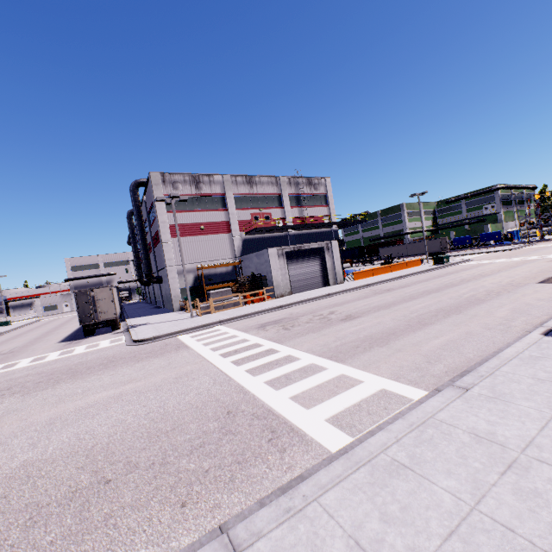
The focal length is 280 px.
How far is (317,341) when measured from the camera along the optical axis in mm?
11445

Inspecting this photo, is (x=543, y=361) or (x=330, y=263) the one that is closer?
(x=543, y=361)

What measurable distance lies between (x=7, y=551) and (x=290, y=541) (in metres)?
4.08

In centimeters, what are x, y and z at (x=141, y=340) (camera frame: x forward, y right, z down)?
(1681, -822, 391)

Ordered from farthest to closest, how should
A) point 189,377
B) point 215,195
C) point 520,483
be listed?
1. point 215,195
2. point 189,377
3. point 520,483

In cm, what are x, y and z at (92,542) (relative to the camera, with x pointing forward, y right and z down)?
(378, -251, 365)

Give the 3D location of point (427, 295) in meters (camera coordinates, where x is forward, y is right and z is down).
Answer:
(17.47, 9.58, 1.23)

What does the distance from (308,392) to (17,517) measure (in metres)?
5.74

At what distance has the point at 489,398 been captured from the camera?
5.13 m

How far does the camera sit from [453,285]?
778 inches

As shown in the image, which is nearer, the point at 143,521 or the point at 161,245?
the point at 143,521

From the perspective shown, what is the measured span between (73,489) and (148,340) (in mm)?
12681

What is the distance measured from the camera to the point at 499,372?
238 inches

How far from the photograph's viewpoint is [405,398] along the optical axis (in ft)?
20.0

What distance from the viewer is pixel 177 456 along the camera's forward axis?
5.34m

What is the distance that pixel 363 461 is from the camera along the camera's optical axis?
13.3 ft

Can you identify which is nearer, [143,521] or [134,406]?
[143,521]

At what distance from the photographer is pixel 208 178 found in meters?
32.2

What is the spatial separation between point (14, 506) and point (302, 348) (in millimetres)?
8237

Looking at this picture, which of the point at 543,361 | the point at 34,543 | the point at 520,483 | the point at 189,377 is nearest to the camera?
the point at 520,483

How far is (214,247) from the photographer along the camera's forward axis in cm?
3212

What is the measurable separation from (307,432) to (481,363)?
4.92m

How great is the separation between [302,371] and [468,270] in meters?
25.6
